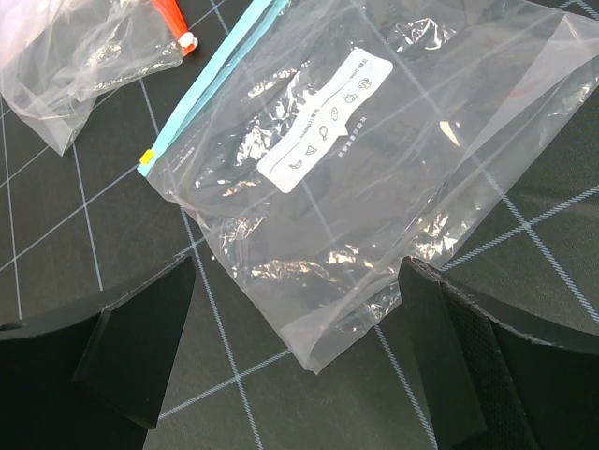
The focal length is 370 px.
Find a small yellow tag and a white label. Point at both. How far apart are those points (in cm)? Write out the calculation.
Small yellow tag: at (148, 155), depth ~ 33.1 cm
White label: at (321, 121), depth ~ 27.8 cm
Difference in the image plane ~ 15.5 cm
Depth difference = 33.1 - 27.8 = 5.3 cm
Total distance = sqrt(difference in the image plane**2 + depth difference**2) = sqrt(15.5**2 + 5.3**2) = 16.4 cm
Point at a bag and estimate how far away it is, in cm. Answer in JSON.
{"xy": [350, 135], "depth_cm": 26.6}
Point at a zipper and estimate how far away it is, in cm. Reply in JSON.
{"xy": [173, 19], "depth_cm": 36.1}
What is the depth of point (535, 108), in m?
0.221
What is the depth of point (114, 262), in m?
0.327
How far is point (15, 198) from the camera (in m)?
0.415
